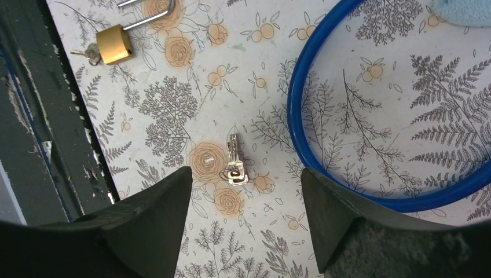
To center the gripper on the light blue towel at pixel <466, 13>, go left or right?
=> Right
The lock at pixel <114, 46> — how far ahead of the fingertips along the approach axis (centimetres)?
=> About 12.8 centimetres
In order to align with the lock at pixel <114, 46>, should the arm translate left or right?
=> Left
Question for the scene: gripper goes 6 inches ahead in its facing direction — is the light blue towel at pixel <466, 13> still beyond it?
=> No
